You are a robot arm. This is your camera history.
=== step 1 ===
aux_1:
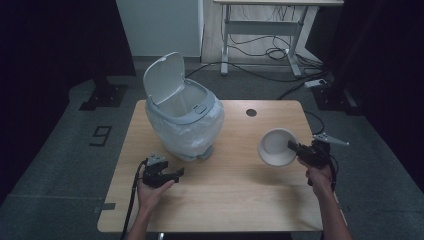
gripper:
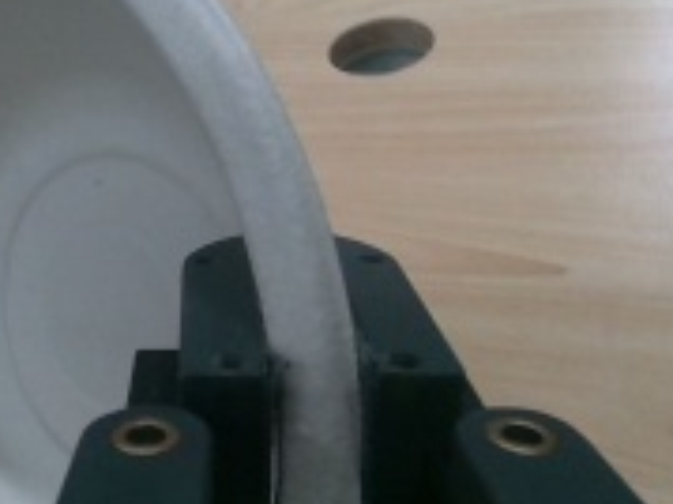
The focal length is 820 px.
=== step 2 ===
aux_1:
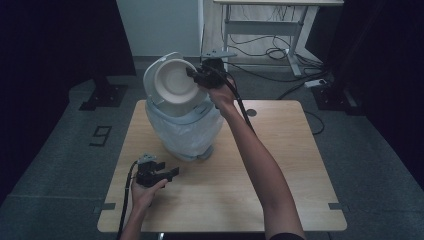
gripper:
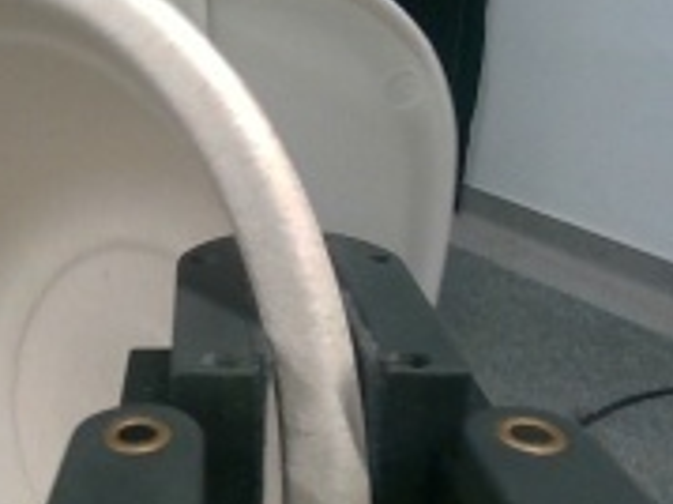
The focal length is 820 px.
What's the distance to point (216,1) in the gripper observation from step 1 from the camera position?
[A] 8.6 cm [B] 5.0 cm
[A]
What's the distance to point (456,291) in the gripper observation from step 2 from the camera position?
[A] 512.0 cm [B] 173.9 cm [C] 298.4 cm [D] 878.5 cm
[B]
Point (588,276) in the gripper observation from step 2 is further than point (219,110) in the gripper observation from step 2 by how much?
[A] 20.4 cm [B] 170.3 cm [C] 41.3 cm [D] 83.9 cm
[B]
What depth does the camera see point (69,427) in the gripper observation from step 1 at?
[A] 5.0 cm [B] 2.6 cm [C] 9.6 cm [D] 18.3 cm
[D]
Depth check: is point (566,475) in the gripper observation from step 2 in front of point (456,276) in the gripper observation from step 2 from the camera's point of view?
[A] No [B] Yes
[B]
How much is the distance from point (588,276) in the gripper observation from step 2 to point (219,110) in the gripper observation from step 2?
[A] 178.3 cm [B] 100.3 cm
[A]
